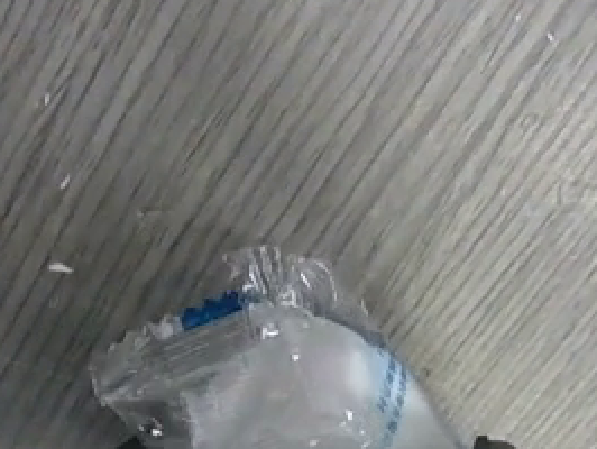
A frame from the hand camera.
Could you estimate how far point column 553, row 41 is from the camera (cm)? I'd say 13 cm.
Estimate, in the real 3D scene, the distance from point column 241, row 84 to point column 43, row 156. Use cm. Roughly 3 cm in a straight line.
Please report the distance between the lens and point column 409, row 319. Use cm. 15 cm.
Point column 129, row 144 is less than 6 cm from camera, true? No.
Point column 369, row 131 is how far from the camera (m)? It's about 0.13 m away.
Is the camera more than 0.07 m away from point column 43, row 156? Yes.
